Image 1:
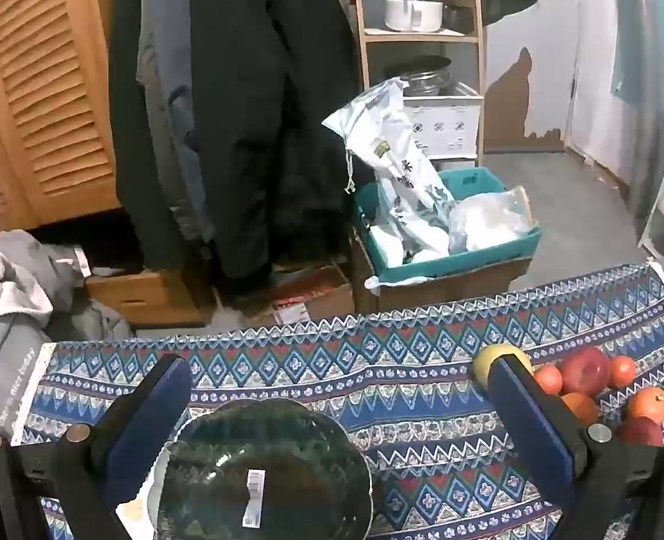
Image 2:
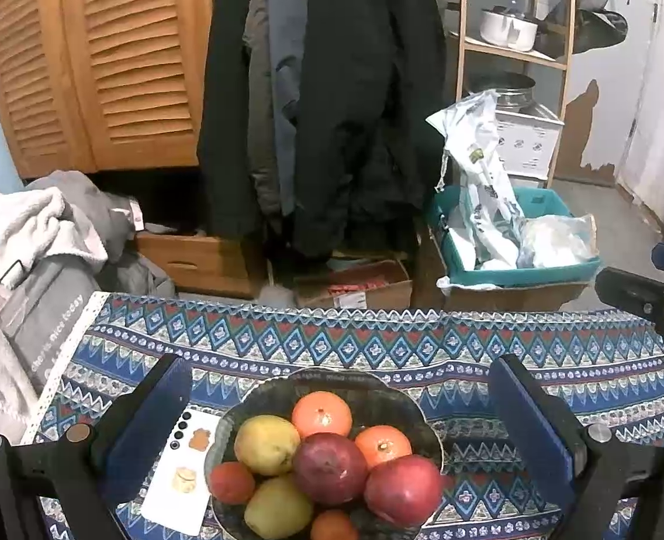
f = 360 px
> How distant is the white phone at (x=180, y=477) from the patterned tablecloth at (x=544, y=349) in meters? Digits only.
0.508
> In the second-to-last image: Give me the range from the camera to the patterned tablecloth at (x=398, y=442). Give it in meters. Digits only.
0.355
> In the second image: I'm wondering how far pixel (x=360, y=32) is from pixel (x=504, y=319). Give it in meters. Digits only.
0.493
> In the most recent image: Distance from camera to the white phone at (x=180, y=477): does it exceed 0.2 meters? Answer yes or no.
Yes
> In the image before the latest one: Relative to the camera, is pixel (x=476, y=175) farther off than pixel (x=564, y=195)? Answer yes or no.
No
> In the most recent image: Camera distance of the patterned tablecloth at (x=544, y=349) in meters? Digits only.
0.448
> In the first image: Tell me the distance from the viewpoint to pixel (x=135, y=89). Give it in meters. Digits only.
0.497
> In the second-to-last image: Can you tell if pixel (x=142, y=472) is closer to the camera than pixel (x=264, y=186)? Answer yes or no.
Yes
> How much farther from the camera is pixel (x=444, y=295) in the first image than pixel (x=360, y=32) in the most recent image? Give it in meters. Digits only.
0.197
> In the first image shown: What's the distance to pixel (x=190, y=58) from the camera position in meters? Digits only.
0.470
